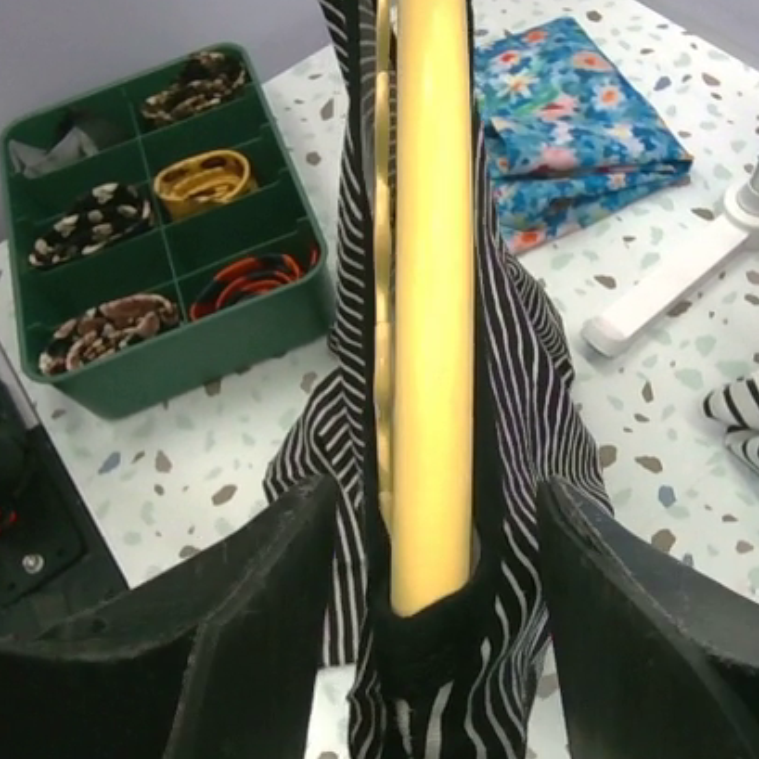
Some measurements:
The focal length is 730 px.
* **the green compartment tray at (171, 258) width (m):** 0.24
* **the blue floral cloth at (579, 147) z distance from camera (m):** 0.59
